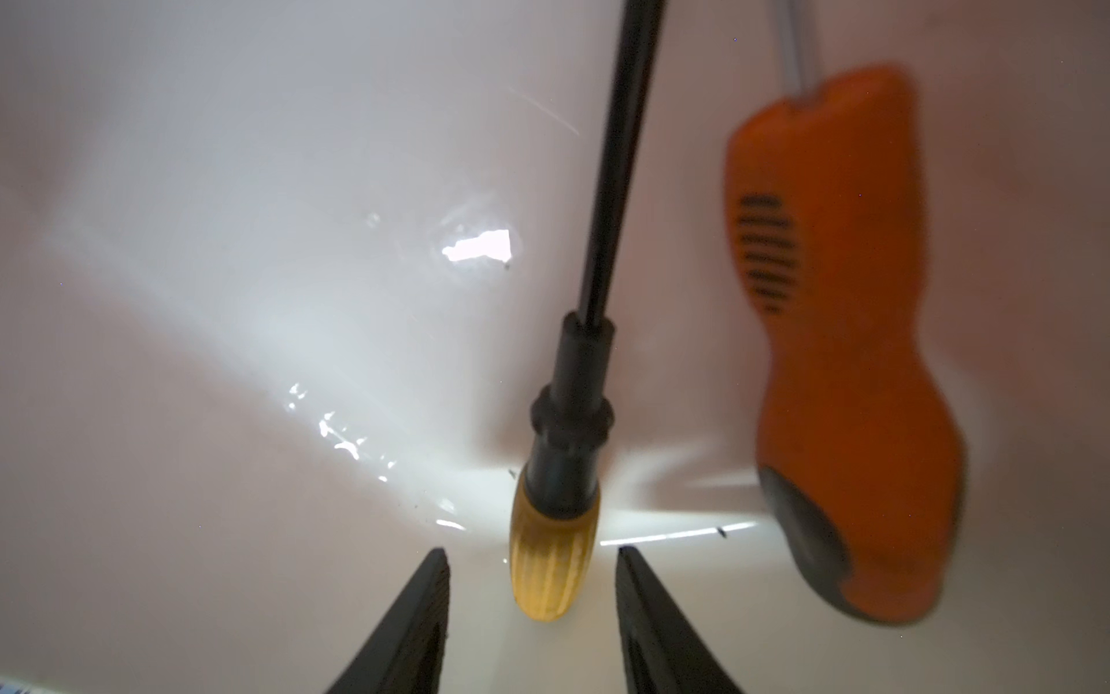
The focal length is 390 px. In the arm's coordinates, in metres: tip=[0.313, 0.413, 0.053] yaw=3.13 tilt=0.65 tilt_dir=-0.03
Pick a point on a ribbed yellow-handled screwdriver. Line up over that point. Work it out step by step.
Ribbed yellow-handled screwdriver: at (555, 541)
Going straight down, the gripper lands at: (551, 557)
Error right in the picture ~ 0.001 m
Error up in the picture ~ 0.006 m
Picture right, in the arm's axes = (cos(yaw), sin(yaw)) = (cos(3.13), sin(3.13)) = (-1.000, 0.012)
Picture up, in the arm's axes = (-sin(yaw), cos(yaw)) = (-0.012, -1.000)
Move = error right * picture right + error up * picture up = 0.001 * (-1.000, 0.012) + 0.006 * (-0.012, -1.000) = (-0.001, -0.006) m
New position = tip + move = (0.313, 0.413) + (-0.001, -0.006) = (0.312, 0.407) m
Distance to move = sqrt((-0.001)**2 + (-0.006)**2) = 0.006 m
Lined up before moving (within 0.02 m)? 0.006 < 0.02, so yes
